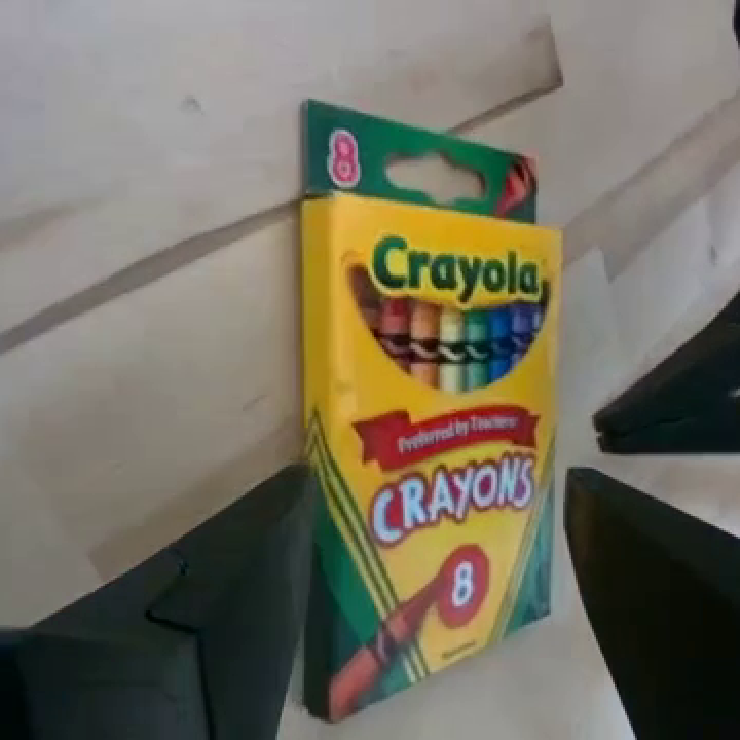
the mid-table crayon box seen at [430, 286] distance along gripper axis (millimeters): 34
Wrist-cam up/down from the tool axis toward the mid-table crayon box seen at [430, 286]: up
